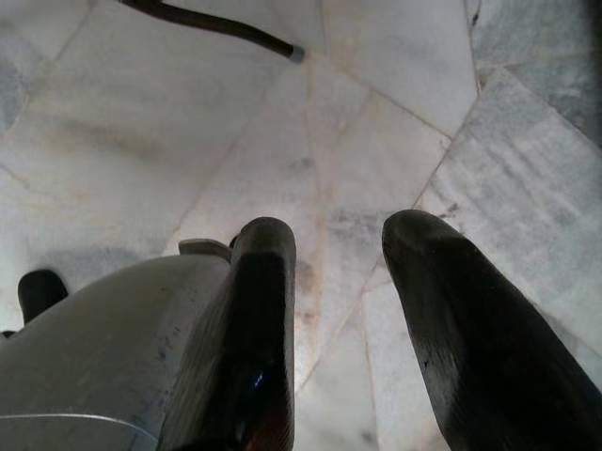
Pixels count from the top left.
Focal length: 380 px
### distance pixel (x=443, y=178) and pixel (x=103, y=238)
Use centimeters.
Around 58.5 cm, point to point.

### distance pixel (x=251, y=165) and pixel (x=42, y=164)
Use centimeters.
Around 34.3 cm, point to point.

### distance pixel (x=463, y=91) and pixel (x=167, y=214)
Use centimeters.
Around 55.3 cm, point to point.

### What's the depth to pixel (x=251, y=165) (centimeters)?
63.8 cm from the camera.

